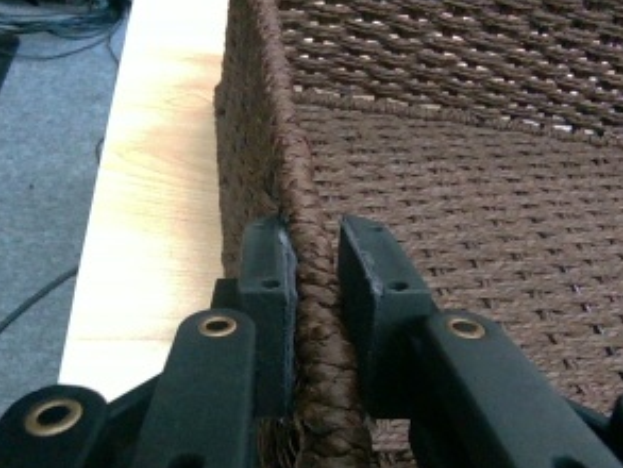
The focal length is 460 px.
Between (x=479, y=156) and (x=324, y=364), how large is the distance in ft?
0.853

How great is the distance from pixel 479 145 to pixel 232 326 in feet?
0.921

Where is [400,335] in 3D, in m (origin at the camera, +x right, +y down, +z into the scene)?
(0.015, 0.017, 0.078)

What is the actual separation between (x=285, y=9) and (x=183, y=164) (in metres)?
0.103

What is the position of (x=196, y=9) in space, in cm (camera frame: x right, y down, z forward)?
(-9.4, -18.3, 37.1)

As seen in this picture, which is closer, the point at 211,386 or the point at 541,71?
the point at 211,386

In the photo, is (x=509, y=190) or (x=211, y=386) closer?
(x=211, y=386)

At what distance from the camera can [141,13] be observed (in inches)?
13.78

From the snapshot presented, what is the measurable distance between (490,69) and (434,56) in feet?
0.129

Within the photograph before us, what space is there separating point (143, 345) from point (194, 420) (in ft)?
0.483

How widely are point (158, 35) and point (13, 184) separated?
0.807m

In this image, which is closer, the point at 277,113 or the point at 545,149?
the point at 277,113

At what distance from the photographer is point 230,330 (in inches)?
2.79

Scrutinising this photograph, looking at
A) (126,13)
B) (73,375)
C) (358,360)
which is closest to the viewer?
(358,360)

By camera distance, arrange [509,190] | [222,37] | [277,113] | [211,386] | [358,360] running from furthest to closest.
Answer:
[222,37]
[509,190]
[277,113]
[358,360]
[211,386]

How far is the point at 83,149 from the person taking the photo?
104.8cm

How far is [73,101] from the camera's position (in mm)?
1140

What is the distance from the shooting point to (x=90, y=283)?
7.80 inches

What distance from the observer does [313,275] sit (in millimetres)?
93

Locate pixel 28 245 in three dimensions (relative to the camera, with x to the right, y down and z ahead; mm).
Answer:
(-559, 23, 863)

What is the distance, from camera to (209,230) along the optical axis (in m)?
0.233

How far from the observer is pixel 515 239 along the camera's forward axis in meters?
0.270

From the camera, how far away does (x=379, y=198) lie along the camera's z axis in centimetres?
26.0
